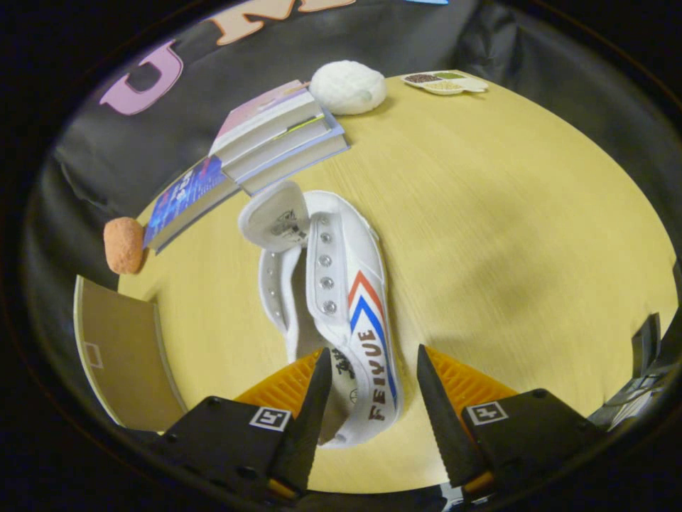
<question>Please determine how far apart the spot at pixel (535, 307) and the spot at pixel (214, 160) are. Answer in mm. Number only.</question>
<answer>552</answer>
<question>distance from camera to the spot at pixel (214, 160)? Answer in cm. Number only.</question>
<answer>37.7</answer>
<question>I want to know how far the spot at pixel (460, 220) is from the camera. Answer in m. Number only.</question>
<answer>0.202</answer>
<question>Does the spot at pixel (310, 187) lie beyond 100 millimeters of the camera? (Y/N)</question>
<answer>Y</answer>
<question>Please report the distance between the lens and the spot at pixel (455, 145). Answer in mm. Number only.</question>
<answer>246</answer>
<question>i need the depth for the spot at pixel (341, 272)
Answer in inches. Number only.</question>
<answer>6.3</answer>
